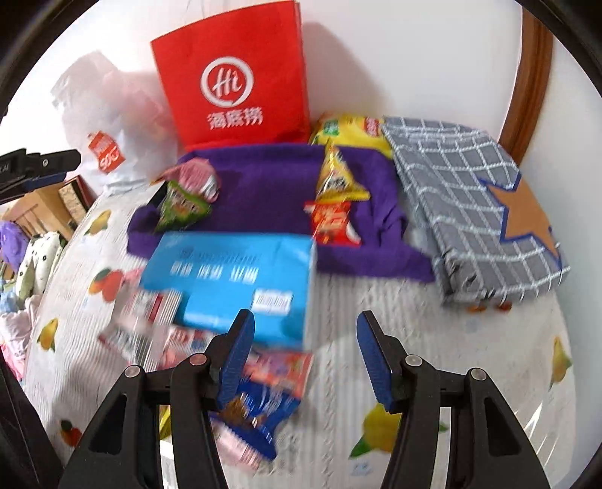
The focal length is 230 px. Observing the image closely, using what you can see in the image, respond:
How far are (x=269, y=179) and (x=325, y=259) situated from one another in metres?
0.178

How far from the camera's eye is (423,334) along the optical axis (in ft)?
0.614

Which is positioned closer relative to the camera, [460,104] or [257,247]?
[257,247]

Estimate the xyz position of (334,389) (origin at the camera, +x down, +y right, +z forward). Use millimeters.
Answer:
(109, 24, 167)

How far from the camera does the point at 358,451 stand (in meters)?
0.129

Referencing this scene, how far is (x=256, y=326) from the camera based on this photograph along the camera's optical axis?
0.482 ft

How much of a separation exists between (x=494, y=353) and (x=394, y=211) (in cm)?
18.9

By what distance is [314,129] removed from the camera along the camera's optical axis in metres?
0.370

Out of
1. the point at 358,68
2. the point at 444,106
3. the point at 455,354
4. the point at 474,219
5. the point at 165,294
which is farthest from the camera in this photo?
the point at 444,106

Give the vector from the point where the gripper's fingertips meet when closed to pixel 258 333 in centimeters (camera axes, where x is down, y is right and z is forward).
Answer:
(1.5, -3.2, 1.7)

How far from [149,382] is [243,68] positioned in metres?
0.357

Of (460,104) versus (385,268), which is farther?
(460,104)

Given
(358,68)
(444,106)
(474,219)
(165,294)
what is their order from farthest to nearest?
(444,106) > (358,68) > (474,219) > (165,294)

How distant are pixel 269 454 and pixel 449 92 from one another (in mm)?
588

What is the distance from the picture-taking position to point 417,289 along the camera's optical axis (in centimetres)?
21.6

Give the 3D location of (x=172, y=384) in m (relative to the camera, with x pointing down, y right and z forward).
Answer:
(0.041, -0.042, 0.057)

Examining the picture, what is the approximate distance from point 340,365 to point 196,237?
167mm

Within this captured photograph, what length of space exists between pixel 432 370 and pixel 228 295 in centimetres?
13.6

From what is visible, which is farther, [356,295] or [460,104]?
[460,104]

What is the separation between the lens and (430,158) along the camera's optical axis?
0.309 meters

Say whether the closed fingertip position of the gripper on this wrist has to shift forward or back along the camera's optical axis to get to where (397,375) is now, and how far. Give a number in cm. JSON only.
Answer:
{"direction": "back", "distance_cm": 6.2}

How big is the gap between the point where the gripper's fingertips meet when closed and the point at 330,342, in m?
0.076

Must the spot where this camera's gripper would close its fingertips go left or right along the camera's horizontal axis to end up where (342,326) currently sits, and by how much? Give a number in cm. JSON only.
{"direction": "right", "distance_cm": 3.2}

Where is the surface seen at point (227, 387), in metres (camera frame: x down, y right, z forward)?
(0.045, -0.027, 0.067)

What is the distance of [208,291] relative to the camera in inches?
6.30

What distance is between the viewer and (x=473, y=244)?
203mm

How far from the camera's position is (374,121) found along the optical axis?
0.361m
